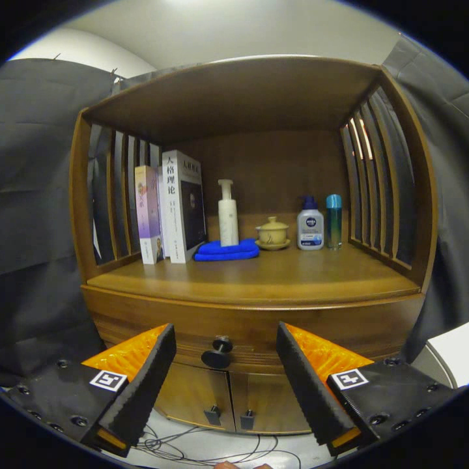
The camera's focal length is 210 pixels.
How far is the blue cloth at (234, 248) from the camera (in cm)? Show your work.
Physical span ≈ 13.1 cm
Endpoints: (196, 252), (258, 247)
Span in the image = √((258 − 196)² + (252 − 247)²) = 62 px
Distance from the camera = focal length × physical span / span in the image = 210 × 13.1 / 62 = 44.4 cm
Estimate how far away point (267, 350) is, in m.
0.250
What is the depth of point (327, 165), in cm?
50.1
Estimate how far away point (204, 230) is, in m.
0.575
